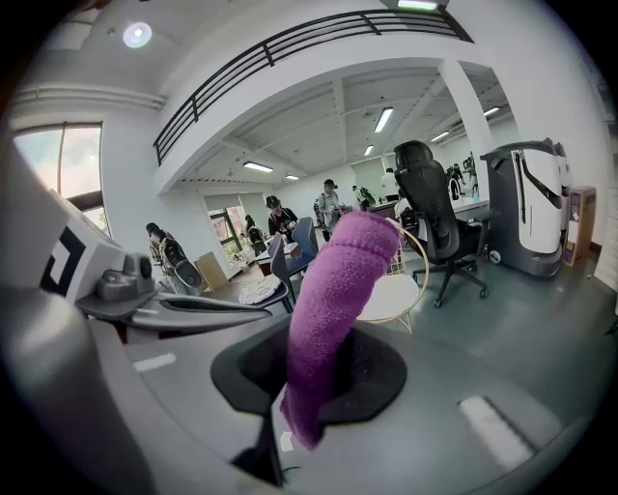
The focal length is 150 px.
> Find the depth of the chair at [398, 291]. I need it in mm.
579mm
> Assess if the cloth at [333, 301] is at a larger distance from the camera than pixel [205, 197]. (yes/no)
No
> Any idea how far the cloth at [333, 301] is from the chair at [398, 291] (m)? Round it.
0.66m
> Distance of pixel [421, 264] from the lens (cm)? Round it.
139cm
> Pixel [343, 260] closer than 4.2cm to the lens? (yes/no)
No
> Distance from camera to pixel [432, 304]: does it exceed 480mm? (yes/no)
Yes
